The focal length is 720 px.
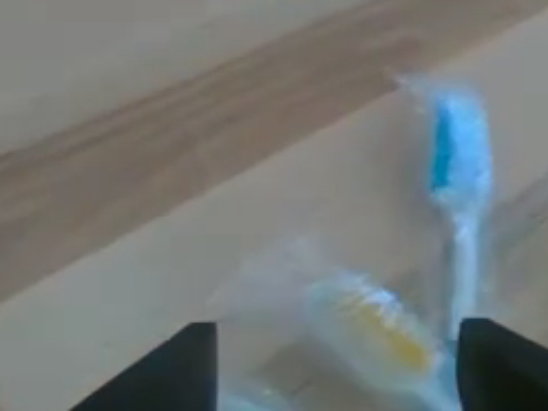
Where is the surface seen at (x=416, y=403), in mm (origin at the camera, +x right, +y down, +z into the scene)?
(35, 48, 172)

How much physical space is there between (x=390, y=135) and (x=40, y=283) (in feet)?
0.329

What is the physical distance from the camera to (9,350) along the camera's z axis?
16.1 cm

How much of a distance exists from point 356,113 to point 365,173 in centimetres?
1.8

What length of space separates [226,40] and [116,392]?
139 mm

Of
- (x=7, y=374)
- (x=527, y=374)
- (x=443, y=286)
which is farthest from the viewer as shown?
(x=443, y=286)

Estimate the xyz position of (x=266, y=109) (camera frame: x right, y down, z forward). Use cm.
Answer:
(-0.2, -2.6, 19.5)

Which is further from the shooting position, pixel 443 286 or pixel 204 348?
pixel 443 286

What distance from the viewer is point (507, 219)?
19.8 cm

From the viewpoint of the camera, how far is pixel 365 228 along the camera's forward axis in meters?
0.188

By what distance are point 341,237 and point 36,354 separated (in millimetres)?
80

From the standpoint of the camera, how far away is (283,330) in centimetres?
17.5

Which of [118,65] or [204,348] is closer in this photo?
[204,348]

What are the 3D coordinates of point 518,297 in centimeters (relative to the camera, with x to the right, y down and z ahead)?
(6.5, 2.5, 19.0)

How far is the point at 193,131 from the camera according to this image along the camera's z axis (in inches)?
7.44

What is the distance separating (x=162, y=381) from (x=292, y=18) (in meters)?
0.147

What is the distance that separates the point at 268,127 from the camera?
19.4 centimetres

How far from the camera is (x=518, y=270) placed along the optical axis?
0.634ft

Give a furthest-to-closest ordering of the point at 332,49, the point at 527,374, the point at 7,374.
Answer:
the point at 332,49
the point at 7,374
the point at 527,374

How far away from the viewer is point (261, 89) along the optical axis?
0.197 meters

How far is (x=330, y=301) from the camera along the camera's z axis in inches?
7.06

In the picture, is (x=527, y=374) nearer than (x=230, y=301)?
Yes

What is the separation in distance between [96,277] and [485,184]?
0.103 m
